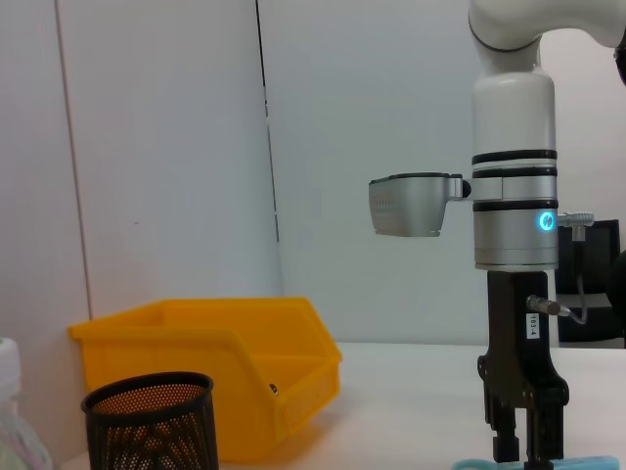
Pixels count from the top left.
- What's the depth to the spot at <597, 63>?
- That's 2.373 m.
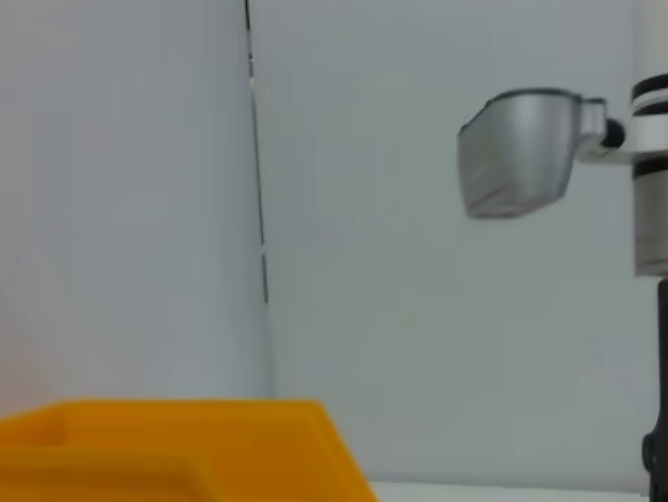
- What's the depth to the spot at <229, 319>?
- That's 0.884 m.
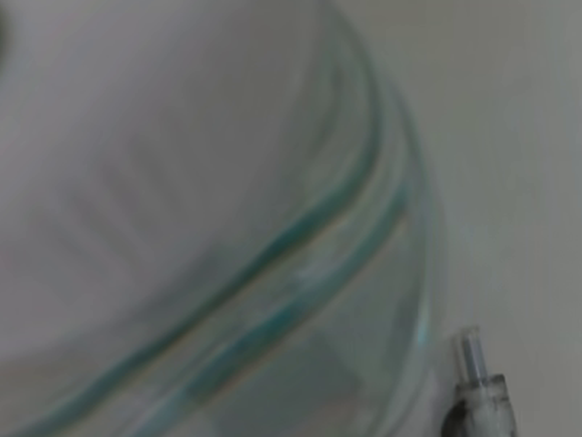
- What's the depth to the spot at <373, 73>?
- That's 0.213 m.
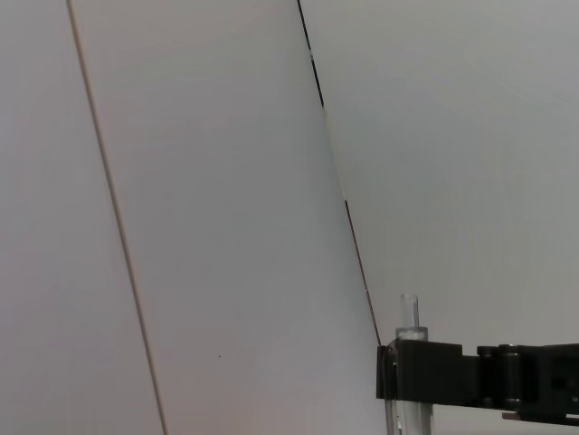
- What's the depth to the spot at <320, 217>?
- That's 0.693 m.
